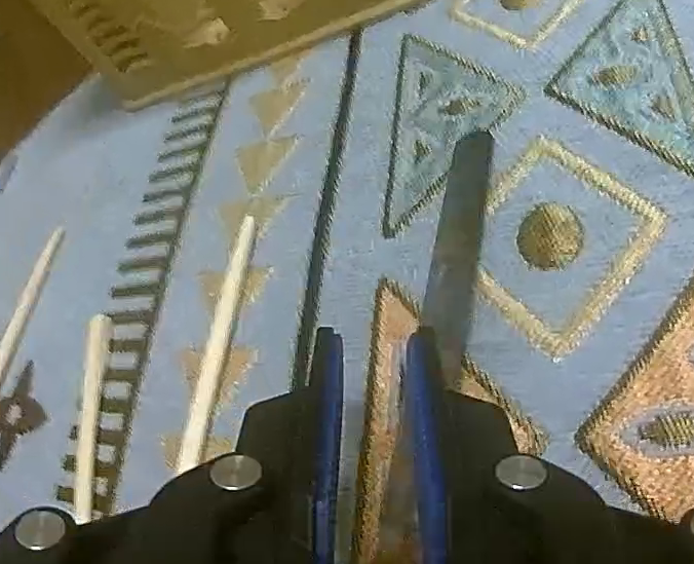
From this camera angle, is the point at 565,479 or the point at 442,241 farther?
the point at 442,241

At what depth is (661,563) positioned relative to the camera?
0.223 ft

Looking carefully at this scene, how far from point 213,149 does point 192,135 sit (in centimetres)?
2.1

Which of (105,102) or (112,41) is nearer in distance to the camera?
(112,41)

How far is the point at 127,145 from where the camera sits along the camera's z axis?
27.4cm

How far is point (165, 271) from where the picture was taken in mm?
212

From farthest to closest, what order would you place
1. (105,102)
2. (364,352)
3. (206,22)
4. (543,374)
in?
(105,102) > (206,22) > (364,352) > (543,374)

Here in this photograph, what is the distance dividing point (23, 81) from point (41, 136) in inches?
11.34

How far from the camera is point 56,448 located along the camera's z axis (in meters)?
0.195

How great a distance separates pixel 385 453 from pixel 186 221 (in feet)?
0.395

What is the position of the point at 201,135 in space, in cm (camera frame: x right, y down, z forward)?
(-5.9, -5.8, 24.6)

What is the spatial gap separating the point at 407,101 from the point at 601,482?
5.24 inches

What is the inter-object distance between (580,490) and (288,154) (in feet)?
0.527

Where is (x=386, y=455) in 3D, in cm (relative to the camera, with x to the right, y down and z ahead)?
(0.9, 4.0, 14.0)

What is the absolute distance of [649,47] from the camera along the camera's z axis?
16.0 centimetres

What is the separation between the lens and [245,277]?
191 mm

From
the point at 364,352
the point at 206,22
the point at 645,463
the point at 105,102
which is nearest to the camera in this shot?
the point at 645,463

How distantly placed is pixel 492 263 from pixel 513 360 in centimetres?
2.7

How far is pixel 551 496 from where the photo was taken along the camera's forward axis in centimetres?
7.8

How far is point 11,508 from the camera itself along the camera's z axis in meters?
0.191

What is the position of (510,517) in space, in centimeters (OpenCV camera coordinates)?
(2.1, 3.2, 7.9)

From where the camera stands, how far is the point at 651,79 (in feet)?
0.507

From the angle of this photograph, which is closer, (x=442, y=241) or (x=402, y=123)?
(x=442, y=241)
